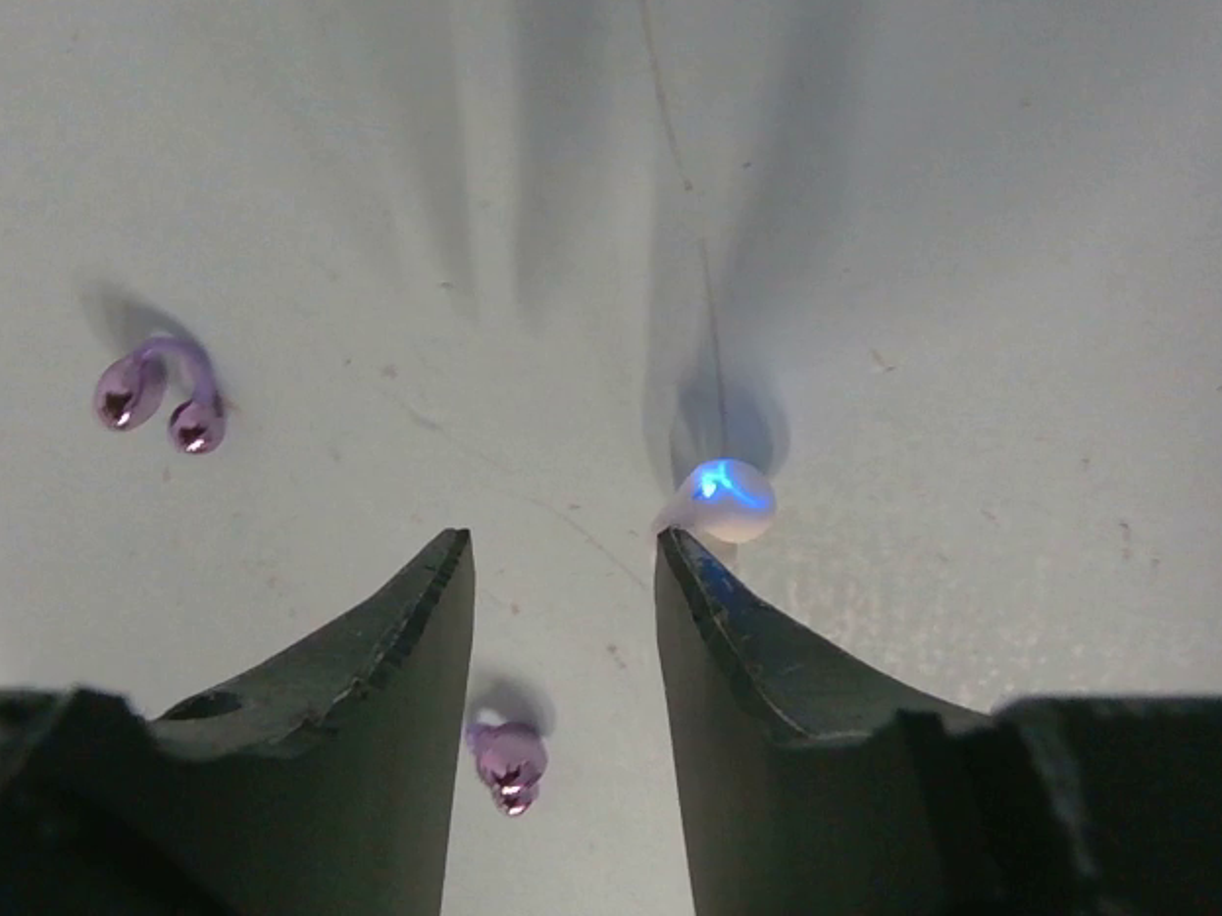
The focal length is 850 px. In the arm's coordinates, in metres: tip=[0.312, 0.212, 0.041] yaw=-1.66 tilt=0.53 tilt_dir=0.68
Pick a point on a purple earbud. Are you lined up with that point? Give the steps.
Purple earbud: at (130, 387)
Spot straight below the gripper: (614, 474)
Gap right in the picture: about -0.110 m
Gap up in the picture: about 0.006 m
Picture right, in the arm's axes = (cos(yaw), sin(yaw)) = (cos(-1.66), sin(-1.66)) = (-0.089, -0.996)
Picture up, in the arm's axes = (-sin(yaw), cos(yaw)) = (0.996, -0.089)
Move = gap right * picture right + gap up * picture up = -0.110 * (-0.089, -0.996) + 0.006 * (0.996, -0.089) = (0.016, 0.109) m
Goal = tip + move = (0.312, 0.212) + (0.016, 0.109) = (0.328, 0.321) m
Distance to move = sqrt(0.016^2 + 0.109^2) = 0.110 m
Lined up (within 0.02 m)? 0.110 >= 0.02, so no
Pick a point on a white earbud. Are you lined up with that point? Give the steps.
White earbud: at (718, 505)
Spot straight below the gripper: (614, 474)
Gap right in the picture: about 0.022 m
Gap up in the picture: about -0.002 m
Picture right, in the arm's axes = (cos(yaw), sin(yaw)) = (cos(-1.66), sin(-1.66)) = (-0.089, -0.996)
Picture up, in the arm's axes = (-sin(yaw), cos(yaw)) = (0.996, -0.089)
Move = gap right * picture right + gap up * picture up = 0.022 * (-0.089, -0.996) + (-0.002) * (0.996, -0.089) = (-0.004, -0.022) m
Goal = tip + move = (0.312, 0.212) + (-0.004, -0.022) = (0.308, 0.190) m
Distance to move = sqrt((-0.004)^2 + (-0.022)^2) = 0.022 m
Lined up (within 0.02 m)? 0.022 >= 0.02, so no
